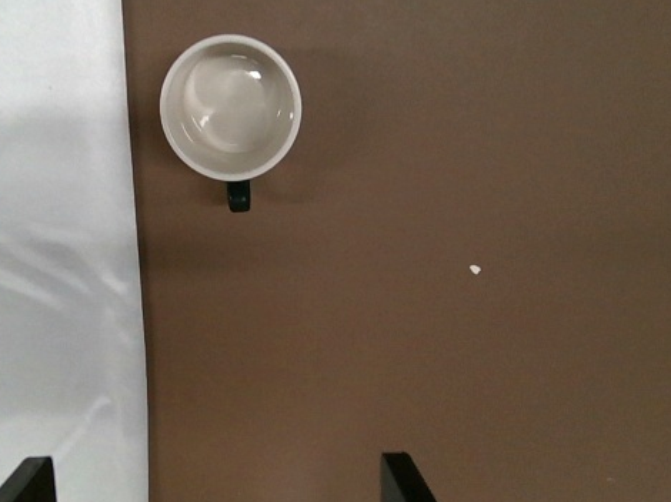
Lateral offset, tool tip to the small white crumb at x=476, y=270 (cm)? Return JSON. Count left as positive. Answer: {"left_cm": -21.2}
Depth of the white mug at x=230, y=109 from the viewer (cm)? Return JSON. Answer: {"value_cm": 44.8}
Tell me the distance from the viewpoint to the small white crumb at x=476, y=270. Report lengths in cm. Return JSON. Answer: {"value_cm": 49.7}
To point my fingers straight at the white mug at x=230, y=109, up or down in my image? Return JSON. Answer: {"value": "up"}
